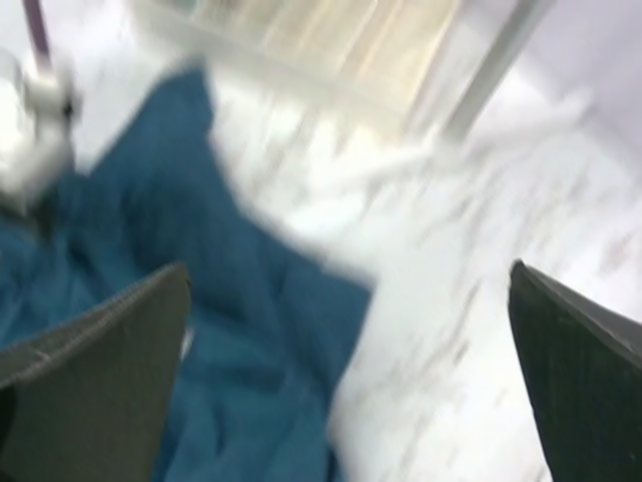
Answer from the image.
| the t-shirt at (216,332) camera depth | 53.3 cm |
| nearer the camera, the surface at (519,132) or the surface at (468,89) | the surface at (468,89) |
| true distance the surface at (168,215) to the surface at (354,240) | 19.2 cm |
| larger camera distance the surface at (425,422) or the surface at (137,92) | the surface at (137,92) |
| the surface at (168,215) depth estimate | 57.1 cm |
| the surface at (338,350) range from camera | 54.5 cm |
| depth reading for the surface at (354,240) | 60.4 cm |
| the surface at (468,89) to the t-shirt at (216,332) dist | 32.2 cm |
